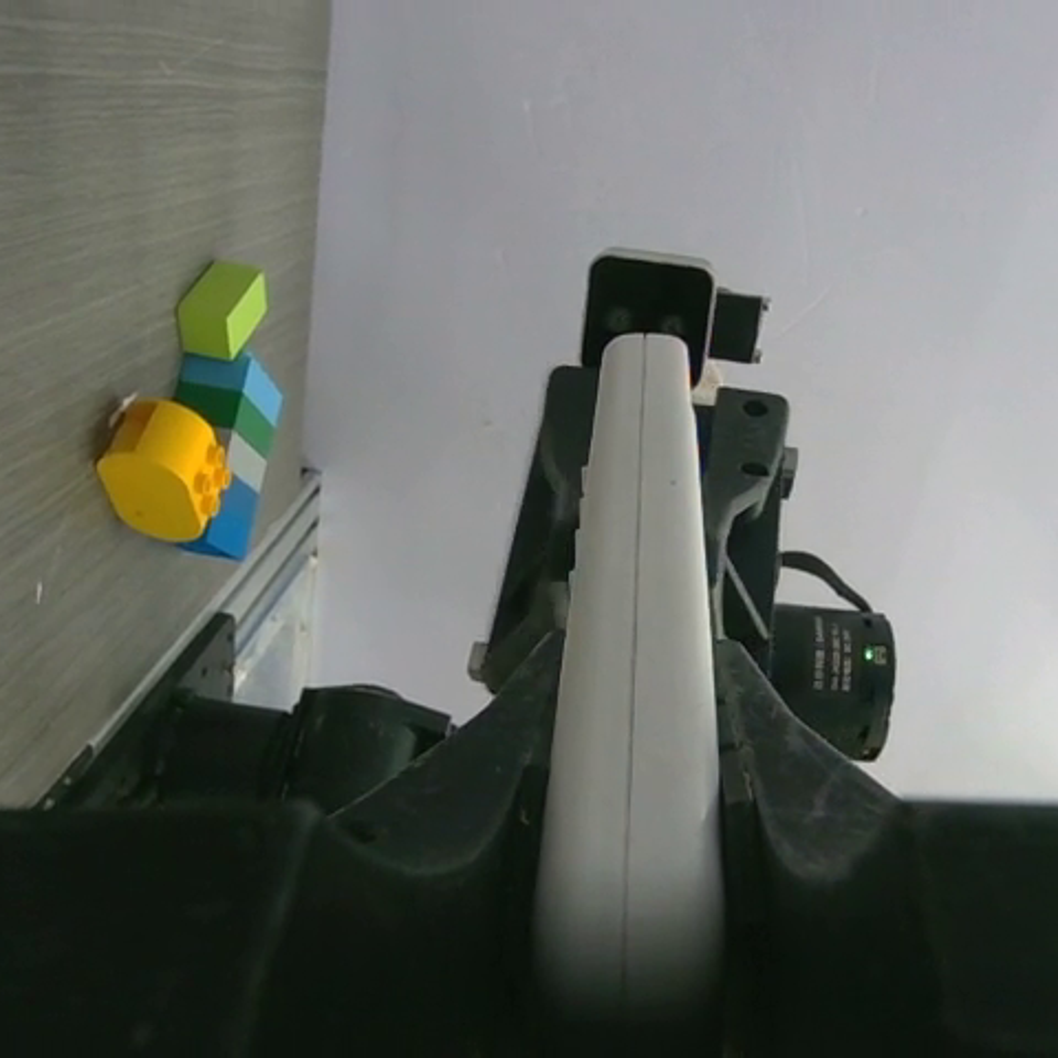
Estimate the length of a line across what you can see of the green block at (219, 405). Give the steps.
Physical size ≈ 5.6 cm
Edge pixels: (180, 383), (272, 436)
Apparent size = √((272 - 180)² + (436 - 383)²) = 106 px
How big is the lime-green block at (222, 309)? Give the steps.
Physical size ≈ 5.6 cm
Edge pixels: (190, 352), (254, 267)
Apparent size = √((254 - 190)² + (352 - 267)²) = 106 px
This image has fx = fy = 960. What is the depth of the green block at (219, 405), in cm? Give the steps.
Distance = focal length · physical size / apparent size = 960 · 5.6 / 106 = 50.7 cm
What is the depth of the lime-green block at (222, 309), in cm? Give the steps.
Distance = focal length · physical size / apparent size = 960 · 5.6 / 106 = 50.7 cm
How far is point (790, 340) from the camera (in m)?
0.743
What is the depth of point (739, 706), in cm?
10.8
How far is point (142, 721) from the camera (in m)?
0.482
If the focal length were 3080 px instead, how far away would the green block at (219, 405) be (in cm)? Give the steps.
Distance = focal length · physical size / apparent size = 3080 · 5.6 / 106 = 162.7 cm
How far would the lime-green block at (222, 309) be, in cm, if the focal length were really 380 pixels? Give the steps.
Distance = focal length · physical size / apparent size = 380 · 5.6 / 106 = 20.1 cm
